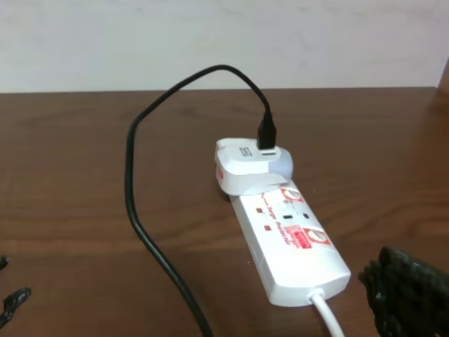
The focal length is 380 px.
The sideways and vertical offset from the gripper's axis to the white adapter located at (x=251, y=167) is 67 mm to the right and 85 mm down.
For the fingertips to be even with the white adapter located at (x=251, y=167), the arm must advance 233 mm.
